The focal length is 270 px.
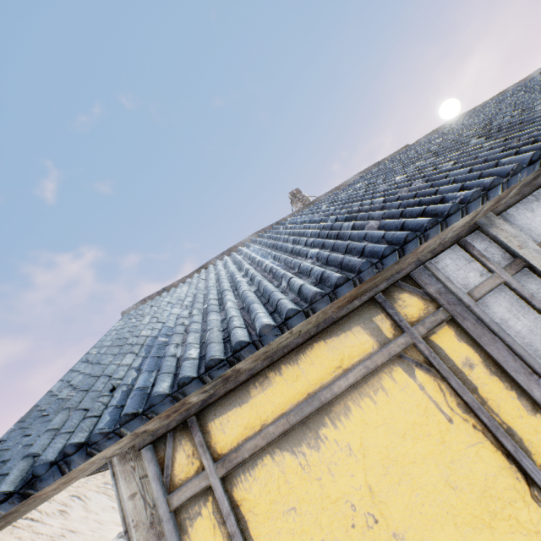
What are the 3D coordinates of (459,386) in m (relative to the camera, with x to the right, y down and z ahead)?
(1.33, 0.82, 1.90)

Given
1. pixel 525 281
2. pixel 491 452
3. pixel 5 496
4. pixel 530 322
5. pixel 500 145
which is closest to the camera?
pixel 5 496

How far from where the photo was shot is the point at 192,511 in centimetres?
184

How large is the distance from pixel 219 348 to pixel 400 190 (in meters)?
2.57

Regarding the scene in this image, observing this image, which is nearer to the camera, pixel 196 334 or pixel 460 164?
pixel 196 334

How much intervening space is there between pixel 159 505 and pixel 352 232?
8.34ft

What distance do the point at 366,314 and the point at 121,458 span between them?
2207 mm

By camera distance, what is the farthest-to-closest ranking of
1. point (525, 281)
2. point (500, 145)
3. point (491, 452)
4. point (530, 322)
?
point (500, 145)
point (525, 281)
point (530, 322)
point (491, 452)

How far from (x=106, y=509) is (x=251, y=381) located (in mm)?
108986

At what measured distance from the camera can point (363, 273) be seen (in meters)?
1.76

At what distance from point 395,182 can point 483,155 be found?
1.06 meters

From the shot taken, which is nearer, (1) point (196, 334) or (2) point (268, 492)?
(2) point (268, 492)

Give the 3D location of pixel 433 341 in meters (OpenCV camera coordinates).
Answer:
(1.25, 0.54, 2.08)

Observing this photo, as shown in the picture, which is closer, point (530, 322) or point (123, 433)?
point (123, 433)

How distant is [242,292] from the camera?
2.59 metres

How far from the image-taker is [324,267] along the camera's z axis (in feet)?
7.16

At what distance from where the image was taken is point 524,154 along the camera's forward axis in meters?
1.97

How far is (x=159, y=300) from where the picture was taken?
16.7ft

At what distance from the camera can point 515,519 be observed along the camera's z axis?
5.24 feet

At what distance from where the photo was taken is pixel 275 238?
4.53 metres

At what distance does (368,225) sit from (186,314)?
7.08ft

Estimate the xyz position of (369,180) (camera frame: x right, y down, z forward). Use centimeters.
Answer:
(192, -174, 522)

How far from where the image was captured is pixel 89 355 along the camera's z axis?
144 inches
